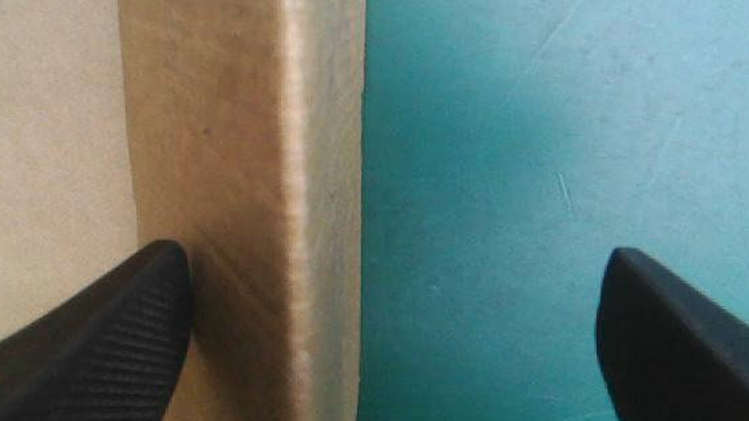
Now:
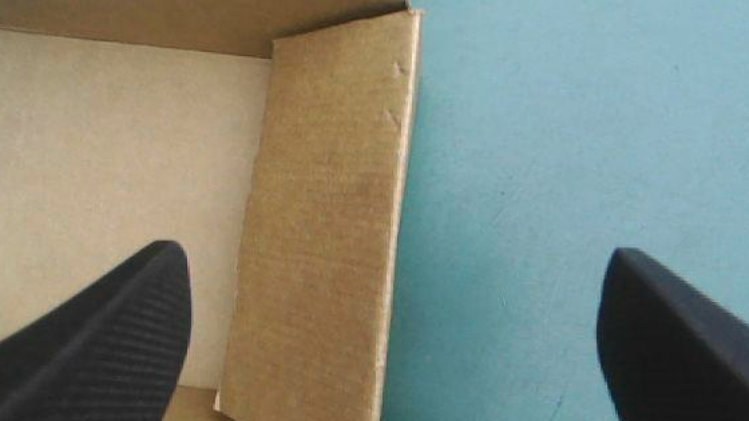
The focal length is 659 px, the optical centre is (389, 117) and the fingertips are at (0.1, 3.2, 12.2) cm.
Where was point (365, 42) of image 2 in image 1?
out of view
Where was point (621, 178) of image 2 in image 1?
out of view
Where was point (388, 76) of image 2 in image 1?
out of view
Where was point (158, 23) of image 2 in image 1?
out of view
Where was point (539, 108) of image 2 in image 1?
out of view
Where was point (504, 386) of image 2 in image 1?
[566, 322]
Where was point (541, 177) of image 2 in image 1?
out of view
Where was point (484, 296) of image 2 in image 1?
[529, 181]
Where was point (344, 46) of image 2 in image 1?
out of view
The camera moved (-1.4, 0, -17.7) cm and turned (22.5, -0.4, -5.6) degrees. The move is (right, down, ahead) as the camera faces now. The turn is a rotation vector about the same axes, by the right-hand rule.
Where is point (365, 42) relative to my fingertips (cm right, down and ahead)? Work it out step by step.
Same point in image 1: out of view, so can't triangulate
Depth: about 27.8 cm
Right of the camera = (x - centre x) * depth / focal length = (365 - 389) * 27.8 / 659 = -1.0 cm
Down from the camera = (y - centre y) * depth / focal length = (42 - 117) * 27.8 / 659 = -3.2 cm
From the fingertips = (right, down, depth) - fingertips = (-1.0, -3.2, 27.8) - (0.1, 3.2, 12.2) = (-1.1, -6.4, 15.6) cm
Between the fingers? no
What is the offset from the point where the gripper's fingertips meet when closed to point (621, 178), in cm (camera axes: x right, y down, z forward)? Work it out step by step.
Same point in image 1: out of view, so can't triangulate
Depth: about 35.2 cm
Right of the camera = (x - centre x) * depth / focal length = (621 - 389) * 35.2 / 659 = 12.4 cm
Down from the camera = (y - centre y) * depth / focal length = (178 - 117) * 35.2 / 659 = 3.3 cm
From the fingertips = (right, down, depth) - fingertips = (12.4, 3.3, 35.2) - (0.1, 3.2, 12.2) = (12.3, 0.1, 23.0) cm
Between the fingers? no
